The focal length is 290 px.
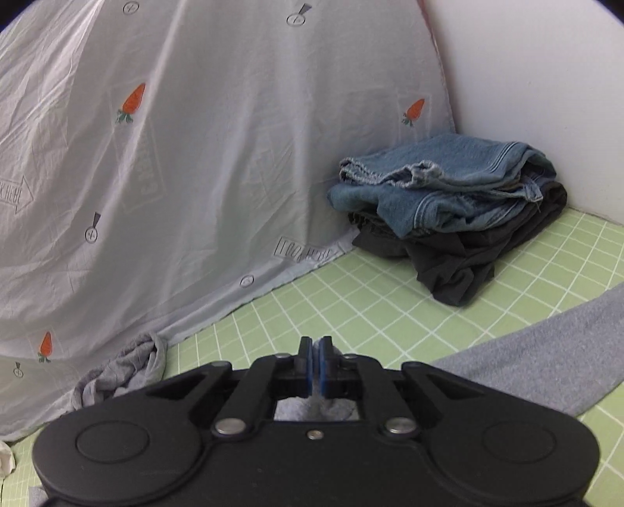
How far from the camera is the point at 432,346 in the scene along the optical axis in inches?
10.90

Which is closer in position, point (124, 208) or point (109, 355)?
point (124, 208)

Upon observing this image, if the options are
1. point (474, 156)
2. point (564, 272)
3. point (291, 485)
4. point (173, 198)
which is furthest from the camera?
point (173, 198)

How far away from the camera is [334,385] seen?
0.090 meters

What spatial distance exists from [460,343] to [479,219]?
0.146 metres

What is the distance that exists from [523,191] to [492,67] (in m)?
0.258

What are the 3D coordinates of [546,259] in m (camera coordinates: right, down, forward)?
(0.302, -0.016, 0.299)

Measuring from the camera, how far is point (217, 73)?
1.148 feet

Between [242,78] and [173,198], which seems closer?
[242,78]

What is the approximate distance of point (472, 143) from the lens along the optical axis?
0.377 m

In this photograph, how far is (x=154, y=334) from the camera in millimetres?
437

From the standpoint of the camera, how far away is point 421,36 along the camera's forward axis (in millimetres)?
382

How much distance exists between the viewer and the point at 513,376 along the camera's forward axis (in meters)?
0.203

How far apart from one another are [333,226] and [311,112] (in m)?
0.200

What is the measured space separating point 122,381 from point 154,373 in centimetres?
9.7

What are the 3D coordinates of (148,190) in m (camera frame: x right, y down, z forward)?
(-0.270, -0.129, 0.392)

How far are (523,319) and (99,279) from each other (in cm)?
61.6

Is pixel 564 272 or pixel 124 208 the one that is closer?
pixel 564 272

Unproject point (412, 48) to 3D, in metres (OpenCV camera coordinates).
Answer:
(0.170, -0.403, 0.391)

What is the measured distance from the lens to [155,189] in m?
0.397

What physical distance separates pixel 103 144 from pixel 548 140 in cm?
72.4

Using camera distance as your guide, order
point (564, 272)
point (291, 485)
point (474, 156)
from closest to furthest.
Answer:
point (291, 485) → point (564, 272) → point (474, 156)

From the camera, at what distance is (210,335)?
0.443m
